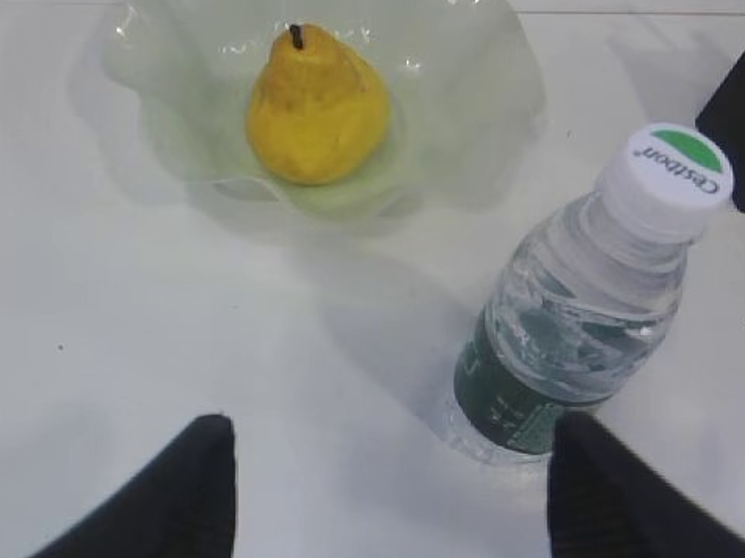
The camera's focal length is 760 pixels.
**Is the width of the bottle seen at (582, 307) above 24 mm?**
Yep.

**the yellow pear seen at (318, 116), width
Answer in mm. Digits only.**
66

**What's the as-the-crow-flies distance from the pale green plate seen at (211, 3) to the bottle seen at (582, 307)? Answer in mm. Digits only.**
288

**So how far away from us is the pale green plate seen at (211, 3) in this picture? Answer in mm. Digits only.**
425

